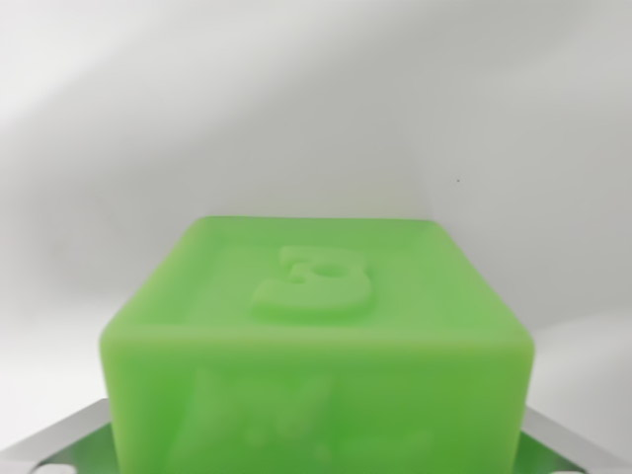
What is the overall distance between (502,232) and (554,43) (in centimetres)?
4.0

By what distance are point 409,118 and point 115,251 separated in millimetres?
73

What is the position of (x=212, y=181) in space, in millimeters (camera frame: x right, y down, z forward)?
(-25, -13, 111)

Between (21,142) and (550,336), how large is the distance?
12.9cm

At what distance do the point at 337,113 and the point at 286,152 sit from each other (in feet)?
0.045

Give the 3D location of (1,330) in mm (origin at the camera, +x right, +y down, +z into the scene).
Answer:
(-78, 22, 122)

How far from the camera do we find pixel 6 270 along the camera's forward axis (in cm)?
11.8

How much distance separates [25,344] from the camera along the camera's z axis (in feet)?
0.404

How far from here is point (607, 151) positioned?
0.108 metres

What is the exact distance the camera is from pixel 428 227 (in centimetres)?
11.0

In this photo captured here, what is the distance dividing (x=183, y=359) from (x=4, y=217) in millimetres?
72

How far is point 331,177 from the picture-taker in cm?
11.1

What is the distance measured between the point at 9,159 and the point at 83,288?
3.3 cm

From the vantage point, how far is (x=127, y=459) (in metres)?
0.077

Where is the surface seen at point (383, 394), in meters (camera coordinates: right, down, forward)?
(0.009, 0.023, 0.073)

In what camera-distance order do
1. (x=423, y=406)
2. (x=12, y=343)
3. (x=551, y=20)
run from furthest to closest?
(x=12, y=343)
(x=551, y=20)
(x=423, y=406)

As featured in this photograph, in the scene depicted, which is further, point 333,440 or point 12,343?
point 12,343

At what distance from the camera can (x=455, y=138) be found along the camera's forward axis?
0.108 meters

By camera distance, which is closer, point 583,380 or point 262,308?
point 262,308

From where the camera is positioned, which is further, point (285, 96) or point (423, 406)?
point (285, 96)

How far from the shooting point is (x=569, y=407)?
5.00 inches

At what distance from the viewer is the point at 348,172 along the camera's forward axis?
0.362 ft

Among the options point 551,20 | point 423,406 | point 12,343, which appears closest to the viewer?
point 423,406
